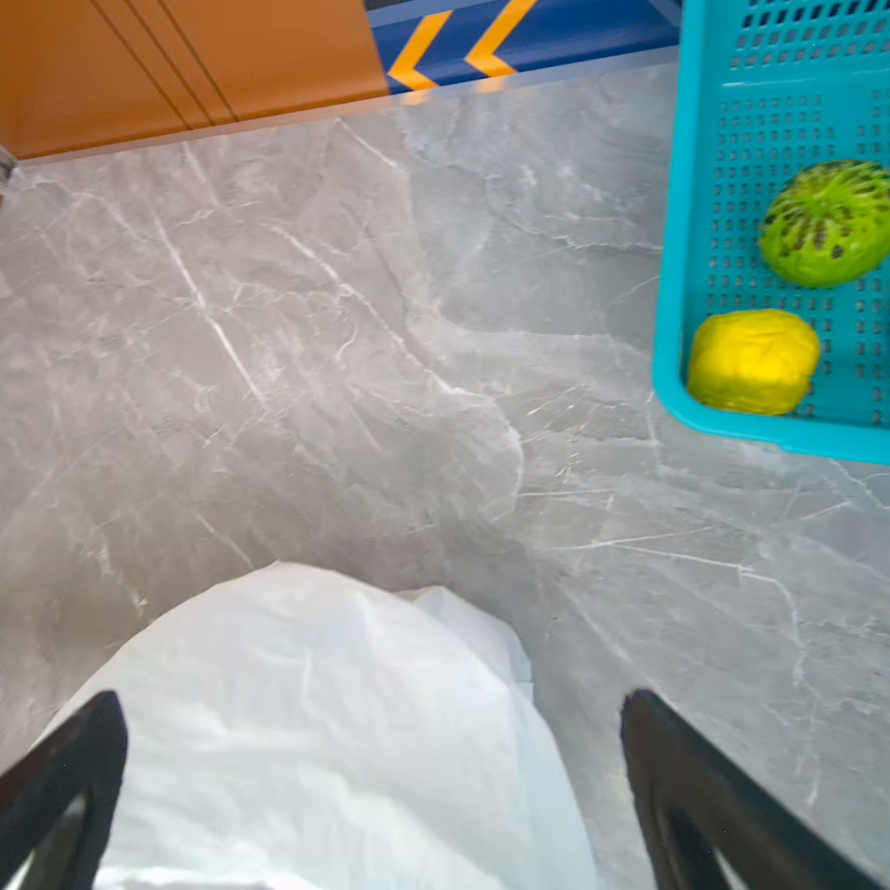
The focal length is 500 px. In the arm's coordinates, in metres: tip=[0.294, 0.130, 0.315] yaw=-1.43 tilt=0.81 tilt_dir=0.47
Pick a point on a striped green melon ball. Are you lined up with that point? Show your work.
Striped green melon ball: at (831, 224)
Going straight down, the gripper lands at: (497, 623)
Gap right in the image ~ 0.219 m
Gap up in the image ~ 0.221 m
Image right, in the arm's axes = (cos(yaw), sin(yaw)) = (cos(-1.43), sin(-1.43)) = (0.140, -0.990)
Image up, in the arm's axes = (-sin(yaw), cos(yaw)) = (0.990, 0.140)
Move = gap right * image right + gap up * image up = 0.219 * (0.140, -0.990) + 0.221 * (0.990, 0.140) = (0.249, -0.186) m
New position = tip + move = (0.294, 0.130) + (0.249, -0.186) = (0.543, -0.056) m
Length of the move = sqrt(0.249**2 + (-0.186)**2) = 0.311 m
Lined up (within 0.02 m)? 0.311 >= 0.02, so no
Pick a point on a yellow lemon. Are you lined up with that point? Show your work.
Yellow lemon: at (756, 347)
Going straight down, the gripper lands at: (497, 623)
Gap right in the image ~ 0.169 m
Gap up in the image ~ 0.154 m
Image right, in the arm's axes = (cos(yaw), sin(yaw)) = (cos(-1.43), sin(-1.43)) = (0.140, -0.990)
Image up, in the arm's axes = (-sin(yaw), cos(yaw)) = (0.990, 0.140)
Move = gap right * image right + gap up * image up = 0.169 * (0.140, -0.990) + 0.154 * (0.990, 0.140) = (0.176, -0.146) m
New position = tip + move = (0.294, 0.130) + (0.176, -0.146) = (0.470, -0.016) m
Length of the move = sqrt(0.176**2 + (-0.146)**2) = 0.229 m
Lined up (within 0.02 m)? 0.229 >= 0.02, so no
